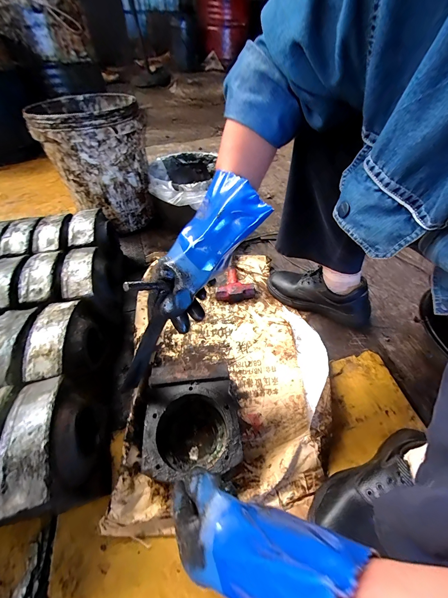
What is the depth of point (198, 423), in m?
0.410
